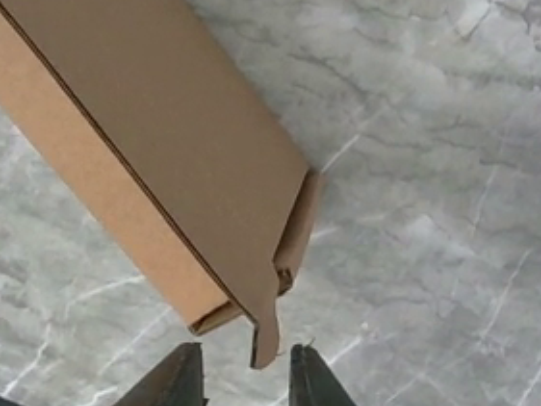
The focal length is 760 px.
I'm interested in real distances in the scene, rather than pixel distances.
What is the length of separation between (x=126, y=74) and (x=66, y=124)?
0.079 ft

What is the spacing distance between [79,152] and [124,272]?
0.110m

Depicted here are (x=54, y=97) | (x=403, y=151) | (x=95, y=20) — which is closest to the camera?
(x=54, y=97)

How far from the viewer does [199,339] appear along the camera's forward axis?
263 millimetres

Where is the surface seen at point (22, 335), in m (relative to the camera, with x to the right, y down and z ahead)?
(-0.091, 0.049, 0.274)

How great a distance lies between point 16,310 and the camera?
27.1cm

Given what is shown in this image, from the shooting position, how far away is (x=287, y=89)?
0.232 metres

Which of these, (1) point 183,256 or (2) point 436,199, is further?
(2) point 436,199

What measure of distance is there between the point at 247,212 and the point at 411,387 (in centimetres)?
11.2

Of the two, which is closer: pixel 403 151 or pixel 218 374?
pixel 403 151

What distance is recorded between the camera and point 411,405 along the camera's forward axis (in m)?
0.259

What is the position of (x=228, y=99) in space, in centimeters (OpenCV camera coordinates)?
(-1.2, -2.8, 21.2)

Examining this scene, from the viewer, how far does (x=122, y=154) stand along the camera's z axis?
0.152 m

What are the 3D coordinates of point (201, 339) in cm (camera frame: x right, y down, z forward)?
(-2.4, 4.8, 26.3)

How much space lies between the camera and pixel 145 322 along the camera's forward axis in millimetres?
265

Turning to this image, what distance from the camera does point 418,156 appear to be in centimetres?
23.3

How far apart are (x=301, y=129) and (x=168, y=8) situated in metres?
0.053

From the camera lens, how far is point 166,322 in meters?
0.263

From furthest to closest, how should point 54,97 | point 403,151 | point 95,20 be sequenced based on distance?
point 403,151 > point 95,20 > point 54,97

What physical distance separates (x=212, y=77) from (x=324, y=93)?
1.49 inches

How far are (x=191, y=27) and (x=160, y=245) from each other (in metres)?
0.083

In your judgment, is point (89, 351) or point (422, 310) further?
point (89, 351)

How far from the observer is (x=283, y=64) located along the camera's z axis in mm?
230
